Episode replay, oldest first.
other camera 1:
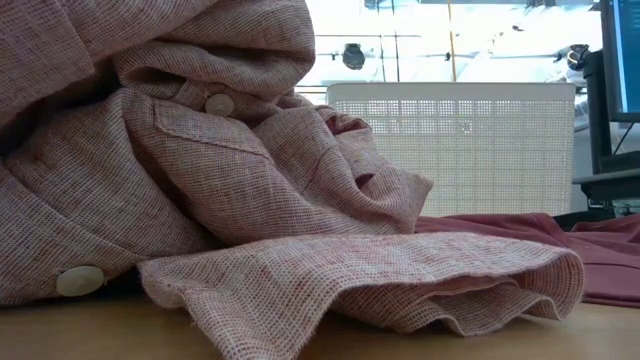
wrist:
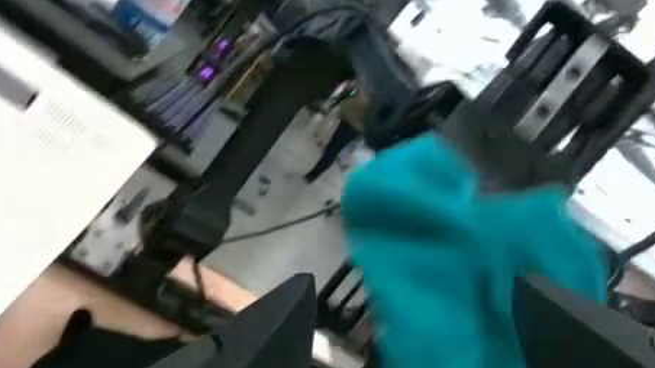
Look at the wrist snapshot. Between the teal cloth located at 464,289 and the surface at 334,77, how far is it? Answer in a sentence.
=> From the surface at 334,77 to the teal cloth located at 464,289 it is 45.3 cm.
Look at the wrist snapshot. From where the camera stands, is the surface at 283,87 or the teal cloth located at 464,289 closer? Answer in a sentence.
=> Of the two, the surface at 283,87 and the teal cloth located at 464,289, the one nearest the camera is the teal cloth located at 464,289.
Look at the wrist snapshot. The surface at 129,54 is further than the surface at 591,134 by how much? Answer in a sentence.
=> From the camera, the surface at 129,54 is more distant than the surface at 591,134 by 70.1 cm.
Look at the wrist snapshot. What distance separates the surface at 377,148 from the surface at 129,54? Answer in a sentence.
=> The 3D distance between the surface at 377,148 and the surface at 129,54 comes to 72.7 cm.
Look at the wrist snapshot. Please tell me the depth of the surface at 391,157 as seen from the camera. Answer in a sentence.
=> Relative to the camera, the surface at 391,157 sits at a depth of 14.2 cm.
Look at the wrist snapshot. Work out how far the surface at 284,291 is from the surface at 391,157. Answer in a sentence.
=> The surface at 284,291 and the surface at 391,157 sit about 6.3 cm from each other.
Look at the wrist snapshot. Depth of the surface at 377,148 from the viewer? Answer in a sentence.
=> From the lens, the surface at 377,148 is about 34.2 cm away.
